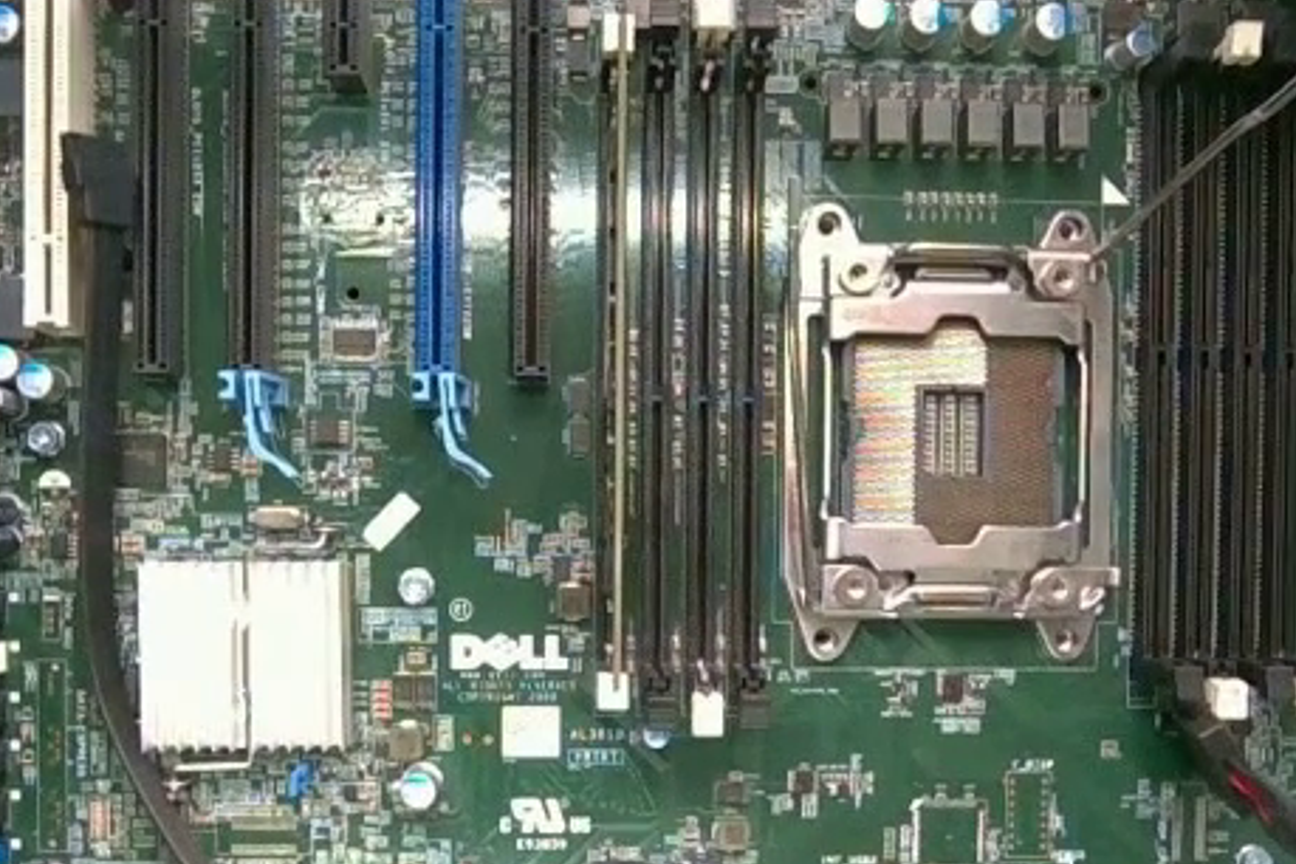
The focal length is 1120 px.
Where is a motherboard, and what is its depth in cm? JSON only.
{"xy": [679, 444], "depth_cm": 25.2}
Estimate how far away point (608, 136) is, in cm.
25.0
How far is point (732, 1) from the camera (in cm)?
23.3
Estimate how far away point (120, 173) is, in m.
0.230
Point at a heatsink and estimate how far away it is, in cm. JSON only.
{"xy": [241, 636], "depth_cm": 24.2}
